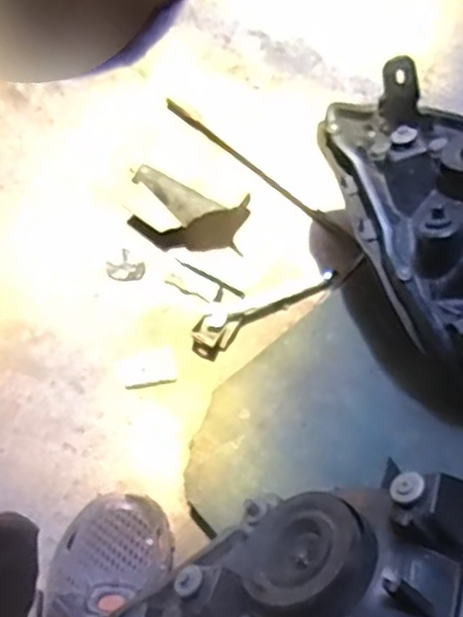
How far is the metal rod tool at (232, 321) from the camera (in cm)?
72.9
